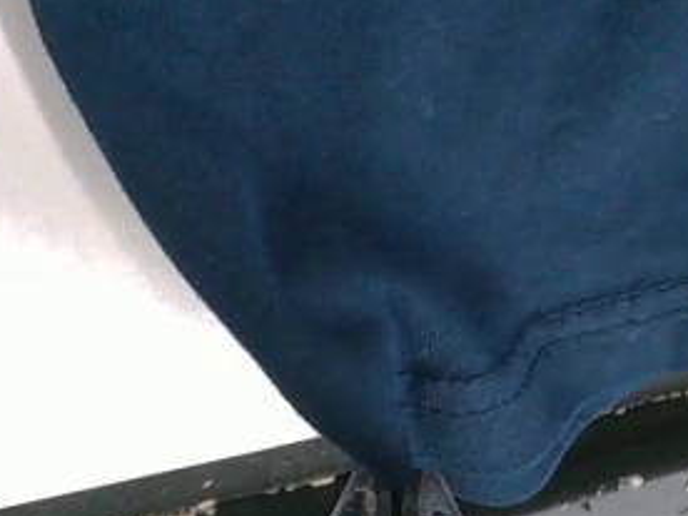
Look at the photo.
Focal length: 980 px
### camera to the spot at (584, 464) distance pls
No need to be exact.
The depth is 21 centimeters.

### Depth-wise, which is further back, the spot at (260, 6) or the spot at (582, 51)?
The spot at (582, 51) is farther.

### Work out which of the spot at (240, 287) and the spot at (138, 53) is closer to the camera.
The spot at (138, 53) is nearer the lens.

### please estimate depth for the spot at (240, 218)
No need to be exact.
I'd say 13 centimeters.

### Need depth of the spot at (180, 215) from the camera. No need to be exact.
The camera is 13 centimeters from the spot at (180, 215).

### Between the spot at (582, 51) and the spot at (240, 287), how far is it? No need to be exact.
Approximately 6 centimeters.

